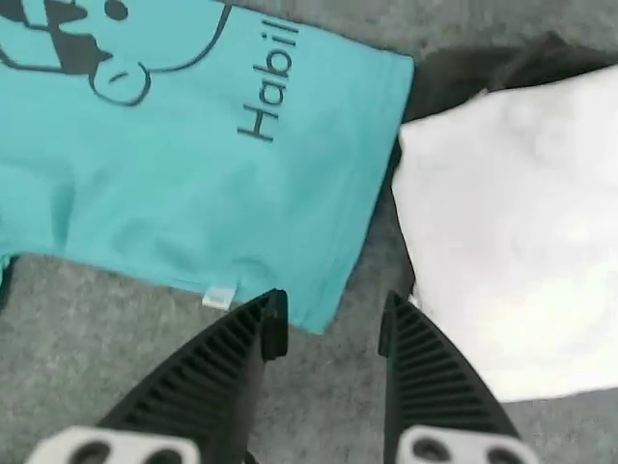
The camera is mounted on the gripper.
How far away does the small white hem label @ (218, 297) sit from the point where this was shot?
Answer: Approximately 240 millimetres
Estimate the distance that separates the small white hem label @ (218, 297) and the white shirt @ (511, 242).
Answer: Approximately 156 millimetres
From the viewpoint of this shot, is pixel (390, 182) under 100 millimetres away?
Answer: No
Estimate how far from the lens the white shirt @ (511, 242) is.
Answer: Approximately 224 millimetres
